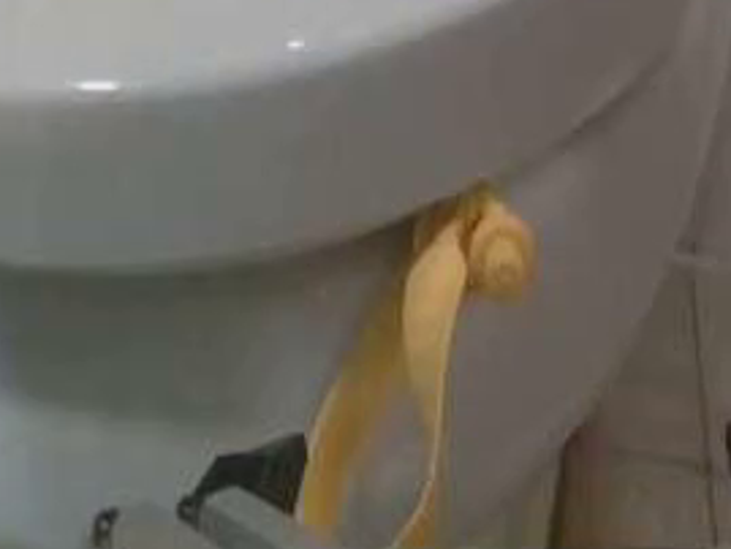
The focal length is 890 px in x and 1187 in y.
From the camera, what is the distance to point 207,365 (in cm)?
25.2

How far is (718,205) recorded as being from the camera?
0.91 meters

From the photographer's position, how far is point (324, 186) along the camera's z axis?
21.7cm

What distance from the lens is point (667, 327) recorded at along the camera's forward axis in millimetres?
877

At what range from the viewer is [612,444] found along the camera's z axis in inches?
30.85

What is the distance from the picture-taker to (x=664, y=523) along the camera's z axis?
0.73m
